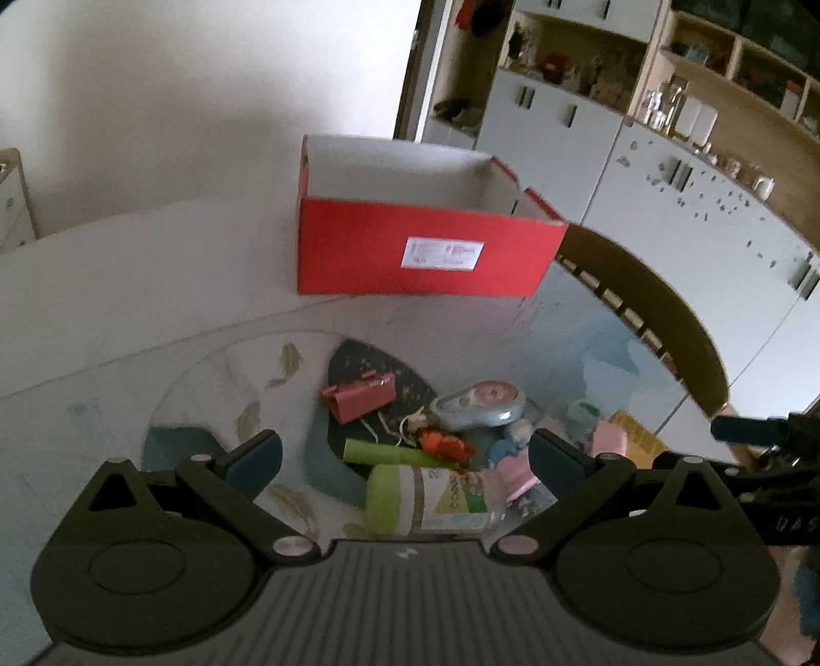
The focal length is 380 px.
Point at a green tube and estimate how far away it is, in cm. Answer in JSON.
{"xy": [380, 454], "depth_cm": 24.5}
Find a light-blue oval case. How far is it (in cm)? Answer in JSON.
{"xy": [479, 405], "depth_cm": 28.0}
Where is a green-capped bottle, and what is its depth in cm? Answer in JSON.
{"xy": [431, 500], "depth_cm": 19.9}
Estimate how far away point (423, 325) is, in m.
0.371
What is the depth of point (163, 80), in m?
0.697
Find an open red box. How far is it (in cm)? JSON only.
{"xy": [431, 251], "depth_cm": 35.9}
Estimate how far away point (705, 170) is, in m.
1.205
